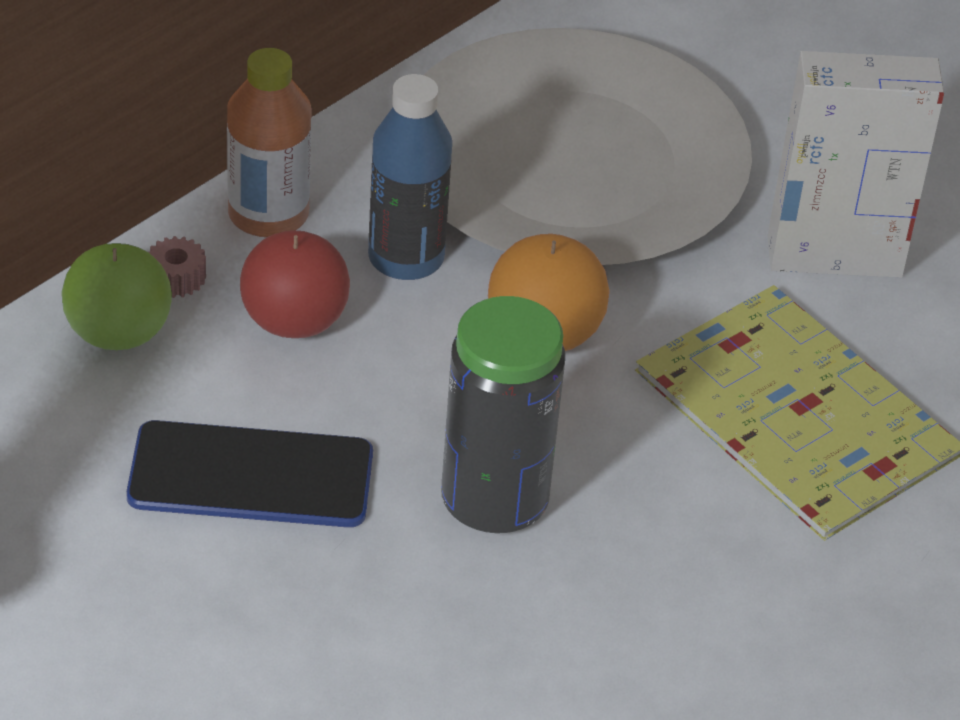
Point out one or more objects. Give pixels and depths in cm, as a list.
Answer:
- plate (588, 143): 209.4 cm
- book (799, 411): 191.1 cm

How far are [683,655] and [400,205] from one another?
1.241ft

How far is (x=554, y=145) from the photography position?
2.090 metres

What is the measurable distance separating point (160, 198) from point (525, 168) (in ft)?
2.204

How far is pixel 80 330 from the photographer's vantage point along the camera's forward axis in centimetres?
189.5

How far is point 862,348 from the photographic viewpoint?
1.969 m

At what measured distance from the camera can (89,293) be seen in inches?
74.04

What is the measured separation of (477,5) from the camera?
9.468ft

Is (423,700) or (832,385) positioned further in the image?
(832,385)

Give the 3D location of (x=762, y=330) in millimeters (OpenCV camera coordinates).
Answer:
(194, -20, 1962)

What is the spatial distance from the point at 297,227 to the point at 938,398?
18.18 inches

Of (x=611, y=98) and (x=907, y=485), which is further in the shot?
(x=611, y=98)

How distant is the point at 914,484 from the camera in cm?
188.2

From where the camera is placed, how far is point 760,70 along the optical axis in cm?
217.0

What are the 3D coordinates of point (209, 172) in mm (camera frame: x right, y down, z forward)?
(-254, -176, 2693)

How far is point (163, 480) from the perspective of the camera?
1836 mm

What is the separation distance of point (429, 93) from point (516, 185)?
179mm

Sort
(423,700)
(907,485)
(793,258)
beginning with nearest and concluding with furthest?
(423,700) < (907,485) < (793,258)
